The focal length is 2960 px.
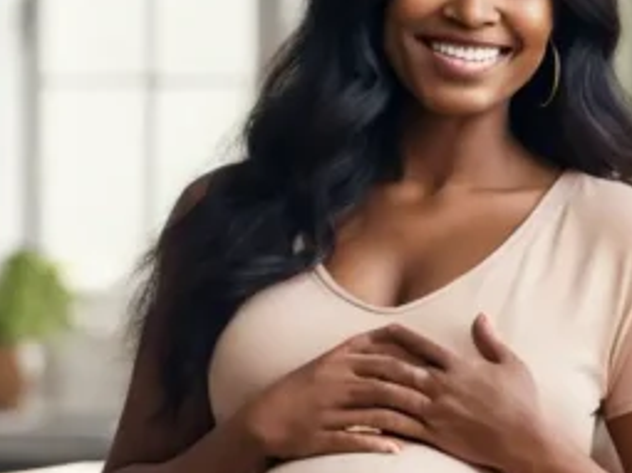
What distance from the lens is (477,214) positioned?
104 inches

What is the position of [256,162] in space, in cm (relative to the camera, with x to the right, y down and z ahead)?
(-5, -7, 272)

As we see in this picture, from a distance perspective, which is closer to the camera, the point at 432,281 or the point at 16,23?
the point at 432,281

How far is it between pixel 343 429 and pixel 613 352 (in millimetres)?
272

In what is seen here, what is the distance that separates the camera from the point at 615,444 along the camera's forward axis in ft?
8.62

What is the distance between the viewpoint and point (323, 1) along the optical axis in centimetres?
267

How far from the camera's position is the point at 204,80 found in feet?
24.9

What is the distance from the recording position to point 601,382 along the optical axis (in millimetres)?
2573

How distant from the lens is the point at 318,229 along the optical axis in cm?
262

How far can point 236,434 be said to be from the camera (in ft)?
8.13

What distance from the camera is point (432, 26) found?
2.56m

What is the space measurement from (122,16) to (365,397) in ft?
17.5

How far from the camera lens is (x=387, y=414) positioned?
2.45m

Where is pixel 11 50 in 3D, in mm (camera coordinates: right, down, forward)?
(-797, -485, 7755)

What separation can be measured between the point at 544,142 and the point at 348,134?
18 cm

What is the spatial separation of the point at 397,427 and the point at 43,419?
15.4ft

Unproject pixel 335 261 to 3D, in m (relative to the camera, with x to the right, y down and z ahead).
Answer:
(0.02, 0.02, 2.62)

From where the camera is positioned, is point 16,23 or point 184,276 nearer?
point 184,276

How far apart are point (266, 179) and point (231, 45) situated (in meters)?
4.90

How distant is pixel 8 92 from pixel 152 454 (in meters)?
5.13
